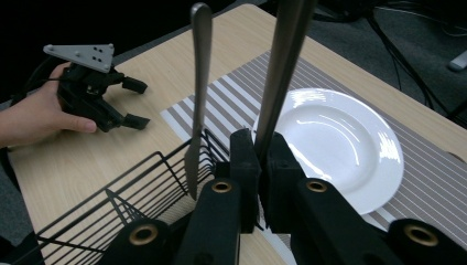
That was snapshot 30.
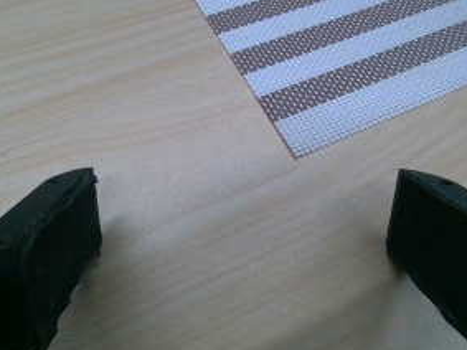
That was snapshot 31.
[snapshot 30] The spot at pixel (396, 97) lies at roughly 435mm from the camera.
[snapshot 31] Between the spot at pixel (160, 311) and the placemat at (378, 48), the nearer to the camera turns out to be the spot at pixel (160, 311).
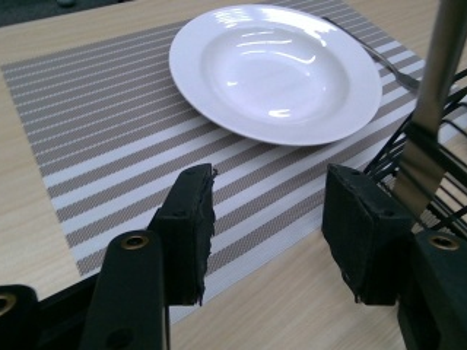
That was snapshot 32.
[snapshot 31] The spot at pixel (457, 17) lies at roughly 149mm from the camera.
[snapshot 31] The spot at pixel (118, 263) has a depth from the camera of 99mm.
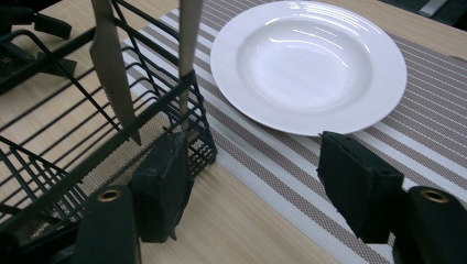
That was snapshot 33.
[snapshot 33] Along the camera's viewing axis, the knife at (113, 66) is 165mm out.
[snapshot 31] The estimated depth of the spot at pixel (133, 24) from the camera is 141mm.
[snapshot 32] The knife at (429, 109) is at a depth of 132mm.
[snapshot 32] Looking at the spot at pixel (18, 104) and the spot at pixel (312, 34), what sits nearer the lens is the spot at pixel (18, 104).
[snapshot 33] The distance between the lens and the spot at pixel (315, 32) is 311mm.
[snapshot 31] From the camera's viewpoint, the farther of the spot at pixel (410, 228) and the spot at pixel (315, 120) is the spot at pixel (315, 120).
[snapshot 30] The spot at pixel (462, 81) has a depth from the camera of 1321mm.
